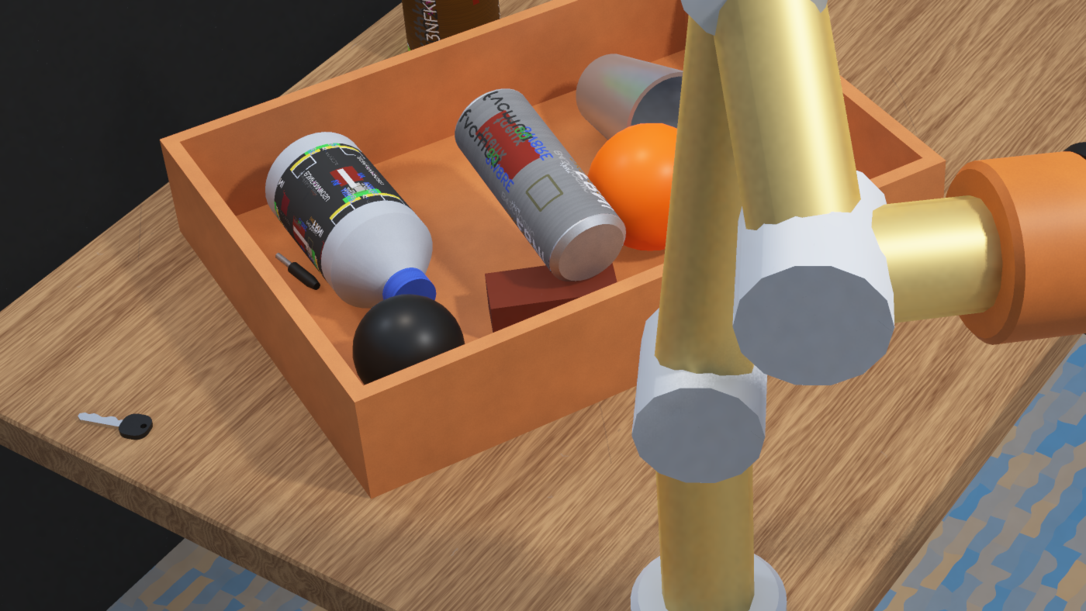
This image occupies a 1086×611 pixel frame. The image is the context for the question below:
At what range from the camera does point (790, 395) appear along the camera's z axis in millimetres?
1302

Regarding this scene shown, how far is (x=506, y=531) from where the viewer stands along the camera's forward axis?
1.23m

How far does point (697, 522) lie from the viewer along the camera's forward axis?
1.07 meters

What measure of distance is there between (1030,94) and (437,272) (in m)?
0.44

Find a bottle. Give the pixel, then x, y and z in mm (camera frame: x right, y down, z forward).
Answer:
[349, 221], at (-119, -52, 1347)

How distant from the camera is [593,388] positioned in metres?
1.30

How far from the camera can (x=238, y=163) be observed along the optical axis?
1.45 meters

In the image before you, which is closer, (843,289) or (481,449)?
(843,289)

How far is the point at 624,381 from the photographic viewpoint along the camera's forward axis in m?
1.31

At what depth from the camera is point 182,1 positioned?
2.00 meters

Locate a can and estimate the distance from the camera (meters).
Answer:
[540,185], 1.333 meters

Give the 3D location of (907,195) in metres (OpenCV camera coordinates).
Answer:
(0.223, -0.067, 1.344)

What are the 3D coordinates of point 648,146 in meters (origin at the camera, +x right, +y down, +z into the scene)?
(0.065, -0.099, 1.363)

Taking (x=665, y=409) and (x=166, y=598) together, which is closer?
(x=665, y=409)

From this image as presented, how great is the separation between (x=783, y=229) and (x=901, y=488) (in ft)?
1.39

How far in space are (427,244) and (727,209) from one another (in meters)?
0.45

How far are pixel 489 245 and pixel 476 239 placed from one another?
1.0 cm

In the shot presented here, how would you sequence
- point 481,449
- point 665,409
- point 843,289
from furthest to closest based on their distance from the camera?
point 481,449 > point 665,409 > point 843,289

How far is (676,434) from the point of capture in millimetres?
1022
